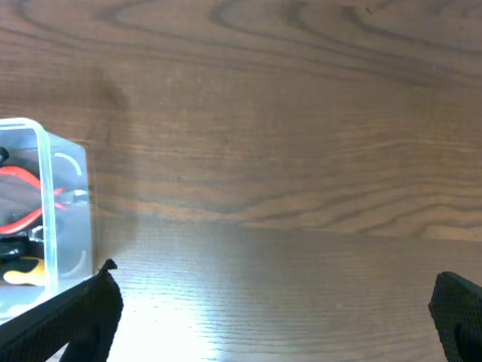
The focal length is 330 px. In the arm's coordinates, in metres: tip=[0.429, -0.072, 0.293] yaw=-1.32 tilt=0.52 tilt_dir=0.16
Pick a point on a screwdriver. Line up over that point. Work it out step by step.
Screwdriver: at (18, 272)
Where the gripper would land: (260, 230)
Gap right in the picture ≈ -0.262 m
Gap up in the picture ≈ -0.045 m
Picture right, in the arm's axes = (cos(yaw), sin(yaw)) = (cos(-1.32), sin(-1.32)) = (0.248, -0.969)
Picture up, in the arm's axes = (-sin(yaw), cos(yaw)) = (0.969, 0.248)
Move = gap right · picture right + gap up · picture up = -0.262 · (0.248, -0.969) + (-0.045) · (0.969, 0.248) = (-0.109, 0.243) m
New position = tip + move = (0.429, -0.072) + (-0.109, 0.243) = (0.320, 0.171) m
Length of the move = √((-0.109)² + 0.243²) = 0.266 m
Already lined up (within 0.02 m)? 0.266 ≥ 0.02, so no
